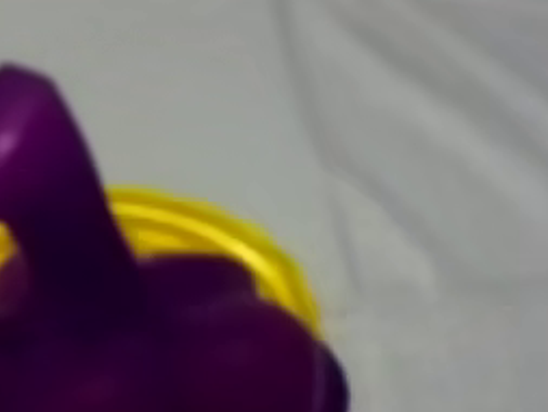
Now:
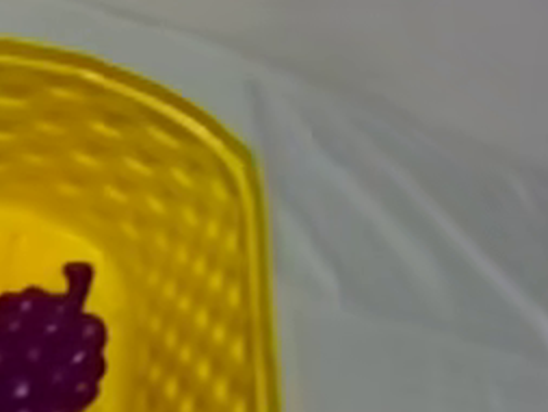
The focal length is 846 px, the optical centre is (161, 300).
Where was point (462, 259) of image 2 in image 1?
out of view
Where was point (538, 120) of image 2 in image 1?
out of view
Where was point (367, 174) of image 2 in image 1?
[439, 82]
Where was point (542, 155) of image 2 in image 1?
out of view
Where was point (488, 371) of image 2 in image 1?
out of view
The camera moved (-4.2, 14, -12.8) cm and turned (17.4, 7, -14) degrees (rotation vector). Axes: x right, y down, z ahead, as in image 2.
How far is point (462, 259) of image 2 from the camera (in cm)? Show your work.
In image 1: out of view, so can't triangulate
Estimated depth ≈ 58.0 cm
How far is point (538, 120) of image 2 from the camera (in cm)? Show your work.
In image 1: out of view, so can't triangulate
Estimated depth ≈ 67.3 cm
